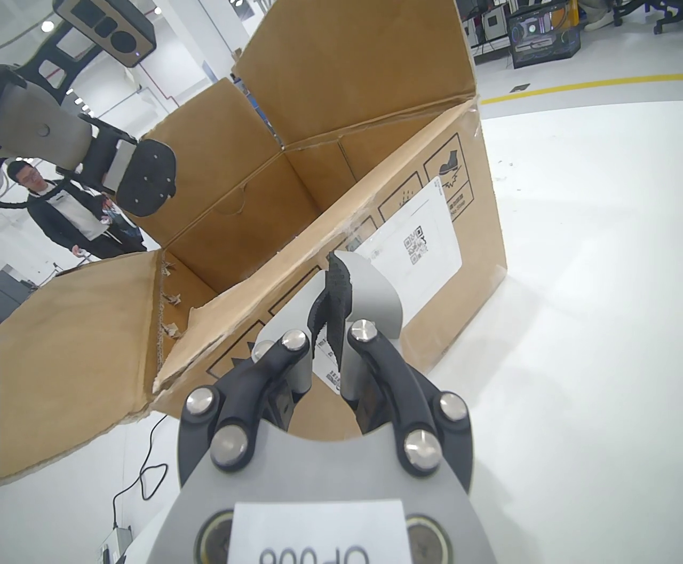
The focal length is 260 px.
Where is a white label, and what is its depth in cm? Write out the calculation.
Position in the image: (359, 531)
Edge pixels: (231, 531), (406, 531)
Span in the image = 406 − 231 = 175 px
Physical span ≈ 3.3 cm
Distance = focal length × physical span ÷ span in the image = 260 × 3.3 ÷ 175 = 4.9 cm
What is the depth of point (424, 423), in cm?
6.2
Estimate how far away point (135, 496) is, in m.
1.08
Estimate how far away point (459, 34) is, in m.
0.12
